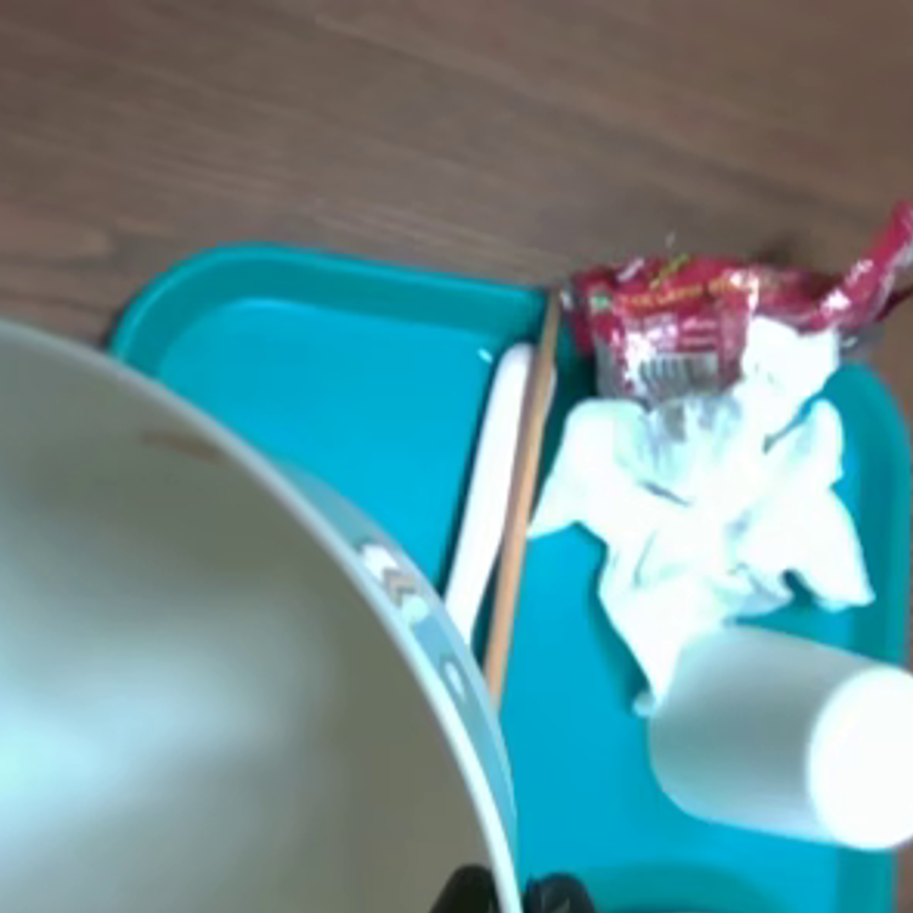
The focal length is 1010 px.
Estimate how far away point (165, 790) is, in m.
0.14
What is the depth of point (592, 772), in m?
0.37
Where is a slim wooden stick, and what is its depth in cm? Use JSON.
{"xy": [536, 400], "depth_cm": 34.6}
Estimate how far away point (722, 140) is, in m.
0.40
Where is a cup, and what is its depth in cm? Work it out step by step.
Location: (800, 728)
Edges: (784, 835), (822, 644)
Size in pixels = sqrt((822 - 784)^2 + (835 - 644)^2) = 195 px
True size ≈ 6.3 cm
Depth = focal length * true size / size in pixels = 1010 * 6.3 / 195 = 32.6 cm
